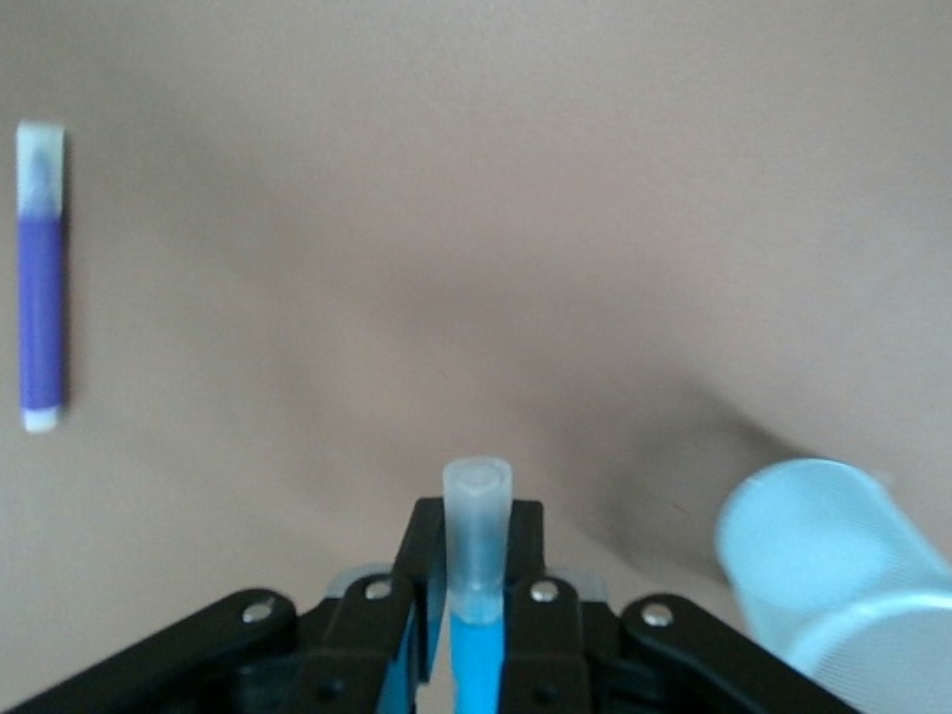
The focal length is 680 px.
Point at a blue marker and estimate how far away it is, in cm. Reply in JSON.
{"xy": [39, 140], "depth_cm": 27.3}
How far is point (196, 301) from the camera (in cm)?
29.7
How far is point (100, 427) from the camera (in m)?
0.313
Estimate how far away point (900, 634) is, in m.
0.249
